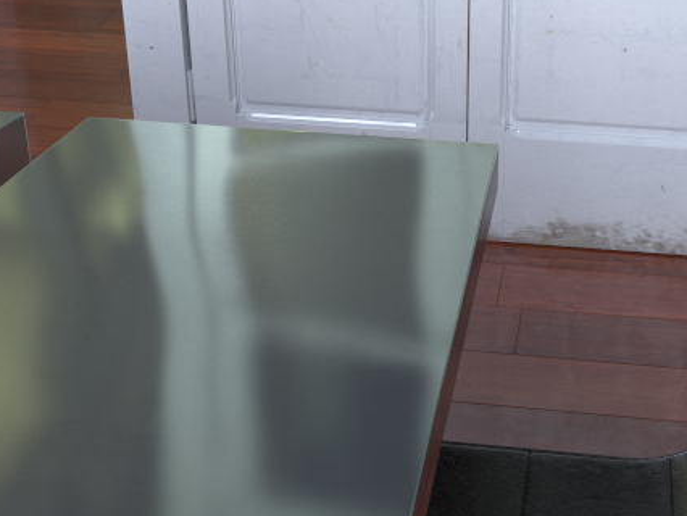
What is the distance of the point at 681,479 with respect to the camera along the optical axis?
136 cm

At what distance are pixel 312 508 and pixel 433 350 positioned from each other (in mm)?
223

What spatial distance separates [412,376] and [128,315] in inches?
10.7

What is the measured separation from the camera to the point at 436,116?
2584mm

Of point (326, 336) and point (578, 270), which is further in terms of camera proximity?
point (578, 270)

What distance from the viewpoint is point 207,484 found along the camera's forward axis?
110cm

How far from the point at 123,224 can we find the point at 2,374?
26cm

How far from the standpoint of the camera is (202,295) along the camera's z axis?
133 cm

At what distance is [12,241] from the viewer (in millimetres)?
1424

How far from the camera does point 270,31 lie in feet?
8.45

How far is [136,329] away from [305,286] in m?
0.16

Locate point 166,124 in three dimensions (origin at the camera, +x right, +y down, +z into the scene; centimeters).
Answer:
(-20, -15, 164)

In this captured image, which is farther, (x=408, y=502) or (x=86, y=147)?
(x=86, y=147)

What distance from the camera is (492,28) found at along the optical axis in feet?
8.12

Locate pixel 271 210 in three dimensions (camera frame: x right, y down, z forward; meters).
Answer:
(-0.07, -0.05, 1.46)

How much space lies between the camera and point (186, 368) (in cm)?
123

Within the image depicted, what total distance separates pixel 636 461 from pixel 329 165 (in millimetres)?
450

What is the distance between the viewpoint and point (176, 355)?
4.09ft

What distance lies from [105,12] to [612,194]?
172 centimetres

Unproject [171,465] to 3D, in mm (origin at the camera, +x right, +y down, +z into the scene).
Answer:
(-131, 159, 1120)

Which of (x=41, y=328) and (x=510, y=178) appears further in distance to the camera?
(x=510, y=178)

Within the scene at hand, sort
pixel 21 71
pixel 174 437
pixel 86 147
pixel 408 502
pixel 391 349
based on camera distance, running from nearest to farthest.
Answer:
pixel 408 502 → pixel 174 437 → pixel 391 349 → pixel 86 147 → pixel 21 71

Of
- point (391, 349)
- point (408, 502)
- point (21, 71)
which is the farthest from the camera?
point (21, 71)
